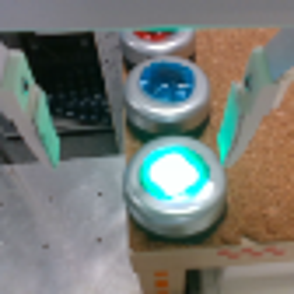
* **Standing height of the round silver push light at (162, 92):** 44 mm
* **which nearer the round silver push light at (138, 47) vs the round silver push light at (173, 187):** The round silver push light at (173, 187)
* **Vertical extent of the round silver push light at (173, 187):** 40 mm
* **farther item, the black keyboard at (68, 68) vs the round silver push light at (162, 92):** The black keyboard
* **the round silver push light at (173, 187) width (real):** 62 mm
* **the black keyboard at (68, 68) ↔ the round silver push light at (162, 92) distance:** 1722 mm
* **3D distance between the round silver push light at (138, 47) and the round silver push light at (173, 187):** 142 mm
